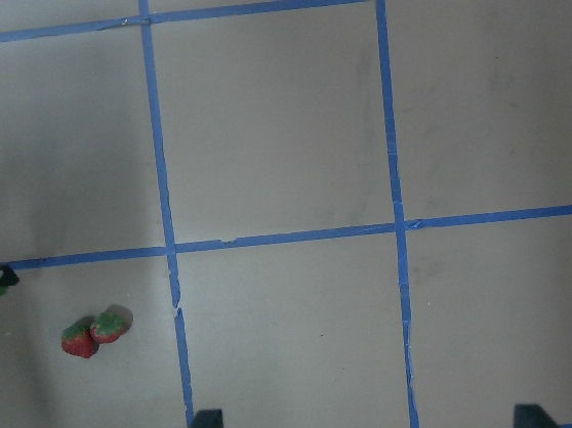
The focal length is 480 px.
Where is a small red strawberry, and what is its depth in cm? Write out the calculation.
Location: (78, 343)
Edges: (74, 323), (82, 356)
Span in the image = √((82 - 74)² + (356 - 323)²) = 34 px
True span ≈ 3.5 cm
Depth = focal length × true span / span in the image = 480 × 3.5 / 34 = 49.4 cm
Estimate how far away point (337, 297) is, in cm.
50.8
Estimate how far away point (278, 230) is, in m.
0.503
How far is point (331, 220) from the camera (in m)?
0.502
